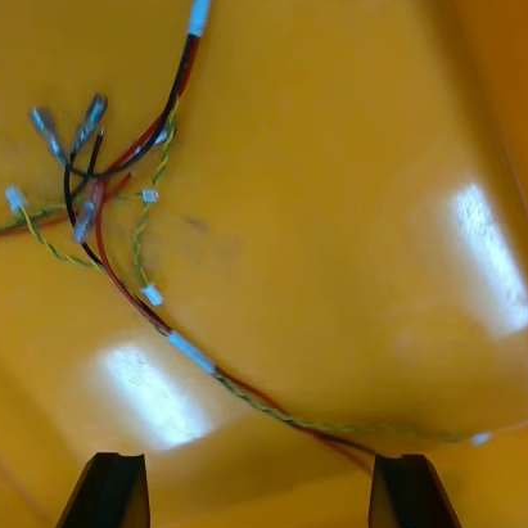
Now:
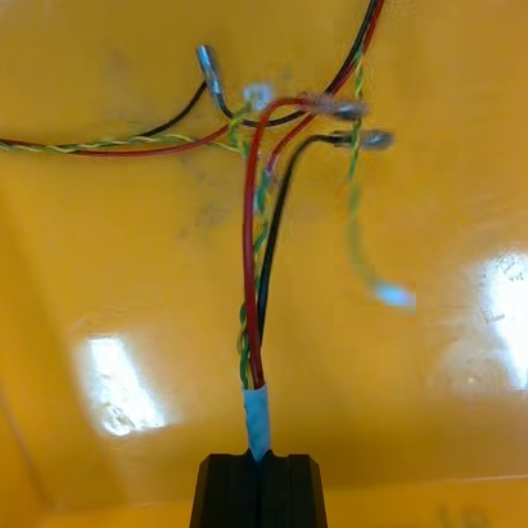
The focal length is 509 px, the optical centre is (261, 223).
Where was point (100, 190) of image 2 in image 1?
[31, 266]
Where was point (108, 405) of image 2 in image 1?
hidden
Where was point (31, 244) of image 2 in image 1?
out of view
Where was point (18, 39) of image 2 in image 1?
out of view
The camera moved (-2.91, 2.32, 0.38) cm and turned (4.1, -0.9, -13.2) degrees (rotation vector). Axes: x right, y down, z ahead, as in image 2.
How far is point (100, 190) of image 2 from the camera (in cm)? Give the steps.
In image 1: (31, 266)
Lens distortion: small
Corrected for the turn = (31, 266) rotated by (-4.1, 0.9, 13.2) degrees = (32, 249)
Disparity in x = 32 - 100 = -68 px
Pixels from centre = 32 - 261 = -229 px
Depth = (focal length * move right - pixels from centre * move ahead) / disparity = (509 * (-2.91) - (-229) * 0.38) / (-68) = (-1481.19 - (-87.02)) / (-68) = -1394.17 / (-68) = 20.5 cm
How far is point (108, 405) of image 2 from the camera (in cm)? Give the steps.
In image 1: hidden, so can't triangulate
Estimated depth: about 23.1 cm
